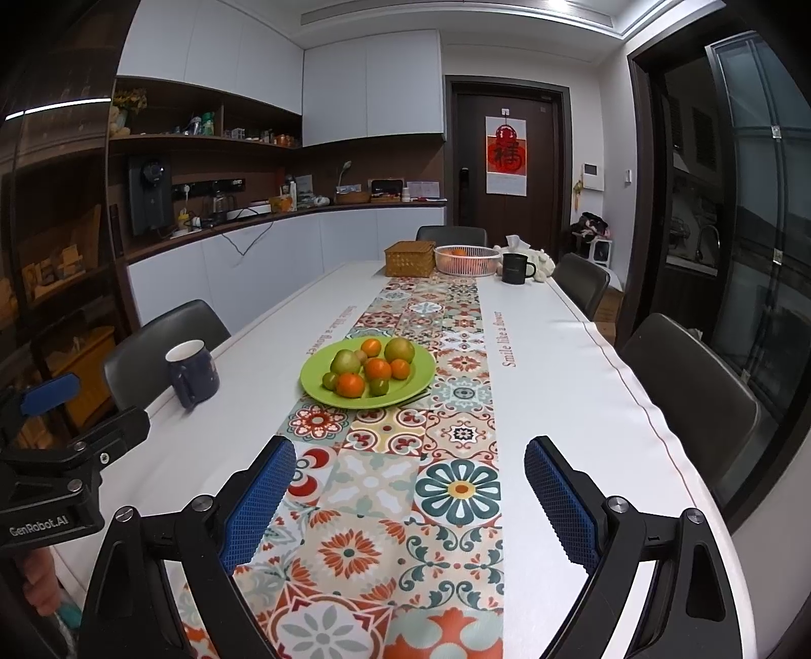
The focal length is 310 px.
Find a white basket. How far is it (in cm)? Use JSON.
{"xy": [480, 261], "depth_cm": 105.0}
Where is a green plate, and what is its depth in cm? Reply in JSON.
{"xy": [401, 390], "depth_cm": 45.4}
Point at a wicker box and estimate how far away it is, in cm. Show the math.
Position in the image: (406, 257)
Endpoints: (385, 258), (434, 259)
Apparent size = sqrt((434 - 385)**2 + (259 - 258)**2) = 49 px
Actual size ~ 16.8 cm
Distance from the camera = focal length * actual size / apparent size = 310 * 16.8 / 49 = 106.3 cm
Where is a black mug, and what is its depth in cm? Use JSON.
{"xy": [192, 371], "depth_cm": 40.9}
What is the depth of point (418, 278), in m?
1.049
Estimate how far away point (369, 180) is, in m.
2.129
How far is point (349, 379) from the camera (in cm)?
43.1
